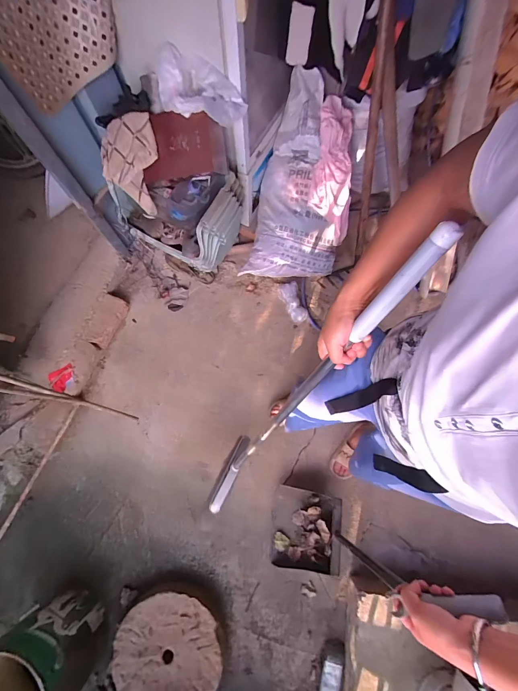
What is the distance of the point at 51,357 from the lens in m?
1.364

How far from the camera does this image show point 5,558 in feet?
3.756

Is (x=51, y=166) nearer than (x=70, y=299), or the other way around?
(x=51, y=166)

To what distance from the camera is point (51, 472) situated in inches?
48.91

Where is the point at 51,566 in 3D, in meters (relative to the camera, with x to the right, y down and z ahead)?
(-0.776, 0.826, 1.144)

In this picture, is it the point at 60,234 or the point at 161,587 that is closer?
the point at 161,587

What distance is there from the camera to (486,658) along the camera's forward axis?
0.335 meters

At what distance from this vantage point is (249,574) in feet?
3.662

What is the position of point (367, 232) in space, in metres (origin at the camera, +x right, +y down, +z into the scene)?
(0.539, -0.563, 1.522)

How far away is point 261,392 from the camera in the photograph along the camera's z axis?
1.344 metres

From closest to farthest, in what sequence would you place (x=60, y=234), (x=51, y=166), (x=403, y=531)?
(x=51, y=166), (x=403, y=531), (x=60, y=234)

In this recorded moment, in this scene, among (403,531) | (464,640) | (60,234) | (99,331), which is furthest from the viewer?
(60,234)

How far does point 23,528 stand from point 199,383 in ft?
2.816

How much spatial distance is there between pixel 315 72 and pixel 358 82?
0.165 m

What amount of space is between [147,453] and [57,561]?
0.489 metres

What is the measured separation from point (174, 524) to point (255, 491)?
0.325 m

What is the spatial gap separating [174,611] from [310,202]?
1556mm

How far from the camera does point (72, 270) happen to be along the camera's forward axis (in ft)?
5.034

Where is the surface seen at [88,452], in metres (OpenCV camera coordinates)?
(-0.706, 0.442, 1.267)

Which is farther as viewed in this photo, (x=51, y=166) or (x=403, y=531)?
(x=403, y=531)

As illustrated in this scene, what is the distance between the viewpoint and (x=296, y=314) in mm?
1422

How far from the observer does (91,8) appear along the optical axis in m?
0.844

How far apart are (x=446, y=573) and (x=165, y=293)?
1.644m
